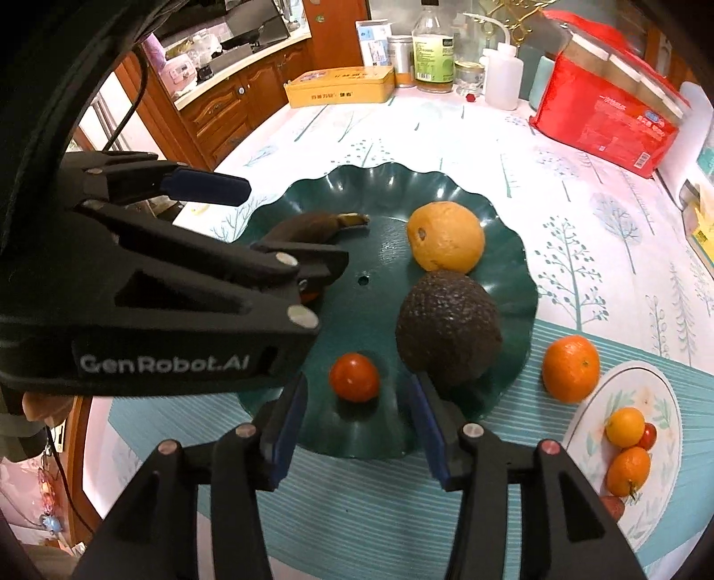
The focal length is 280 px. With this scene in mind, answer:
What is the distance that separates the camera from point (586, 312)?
170 millimetres

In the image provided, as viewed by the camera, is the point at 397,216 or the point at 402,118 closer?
the point at 397,216

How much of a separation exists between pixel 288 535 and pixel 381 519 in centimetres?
6.6

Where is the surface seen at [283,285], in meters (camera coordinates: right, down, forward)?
(-0.020, -0.006, 0.072)

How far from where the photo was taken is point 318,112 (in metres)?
0.366

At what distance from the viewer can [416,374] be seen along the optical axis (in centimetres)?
11.4

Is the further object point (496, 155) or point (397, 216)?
point (496, 155)

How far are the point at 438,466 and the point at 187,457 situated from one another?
8.0 cm

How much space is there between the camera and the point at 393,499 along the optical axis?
140 millimetres

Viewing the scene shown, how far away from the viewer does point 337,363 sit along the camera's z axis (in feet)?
0.519

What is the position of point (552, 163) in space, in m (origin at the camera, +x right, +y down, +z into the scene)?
(0.255, -0.188, 0.253)

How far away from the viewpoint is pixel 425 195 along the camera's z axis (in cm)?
22.0

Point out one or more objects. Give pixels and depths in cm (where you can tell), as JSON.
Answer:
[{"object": "white floral plate", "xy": [665, 393]}, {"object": "blackened banana", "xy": [308, 225], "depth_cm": 20.2}, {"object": "avocado", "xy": [449, 328], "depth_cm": 12.6}, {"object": "dark green scalloped plate", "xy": [513, 268], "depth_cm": 17.4}, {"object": "tangerine", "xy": [571, 368], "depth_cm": 12.7}]

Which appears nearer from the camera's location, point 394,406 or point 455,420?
point 455,420

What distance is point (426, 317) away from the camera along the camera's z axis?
132mm

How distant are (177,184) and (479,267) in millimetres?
204

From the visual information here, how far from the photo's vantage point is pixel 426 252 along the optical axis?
0.170 meters

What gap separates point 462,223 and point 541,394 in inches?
5.11
